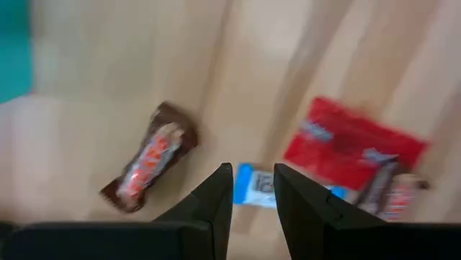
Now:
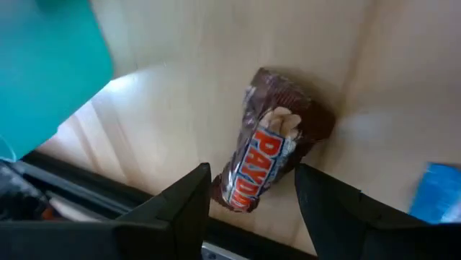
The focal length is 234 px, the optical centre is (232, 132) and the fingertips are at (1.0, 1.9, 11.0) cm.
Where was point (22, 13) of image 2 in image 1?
out of view
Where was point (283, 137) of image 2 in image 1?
[171, 141]
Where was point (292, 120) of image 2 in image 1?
[178, 132]
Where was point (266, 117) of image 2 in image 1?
[163, 127]
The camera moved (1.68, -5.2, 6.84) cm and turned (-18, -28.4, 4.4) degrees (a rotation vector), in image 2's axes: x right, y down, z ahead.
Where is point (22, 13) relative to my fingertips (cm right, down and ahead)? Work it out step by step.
In image 1: out of view, so can't triangulate
Estimated depth ≈ 9.2 cm
Right of the camera = (x - centre x) * depth / focal length = (22 - 232) * 9.2 / 234 = -8.3 cm
Down from the camera = (y - centre y) * depth / focal length = (13 - 132) * 9.2 / 234 = -4.7 cm
Offset = (right, down, depth) - fingertips = (-8.3, -4.7, 9.2) - (1.0, 1.9, 11.0) = (-9.3, -6.6, -1.8) cm
Would closing now pinch that exact spot? no
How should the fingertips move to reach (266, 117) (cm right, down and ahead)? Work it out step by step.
In image 1: (163, 127)
Lens distortion: small
Corrected for the turn = (163, 127) rotated by (18, 28.4, -4.4) degrees = (279, 51)
Shift in y = 51 - 117 = -66 px
Pixels from centre = 51 - 132 = -81 px
Depth = (focal length * move down - pixels from centre * move ahead) / shift = (234 * (-5.2) - (-81) * 6.84) / (-66) = (-1216.8 - (-554.04)) / (-66) = -662.76 / (-66) = 10.0 cm
Right of the camera = (x - centre x) * depth / focal length = (266 - 232) * 10.0 / 234 = 1.5 cm
Down from the camera = (y - centre y) * depth / focal length = (117 - 132) * 10.0 / 234 = -0.6 cm
Offset = (right, down, depth) - fingertips = (1.5, -0.6, 10.0) - (1.0, 1.9, 11.0) = (0.5, -2.5, -1.0) cm
Would closing now pinch that exact spot? no
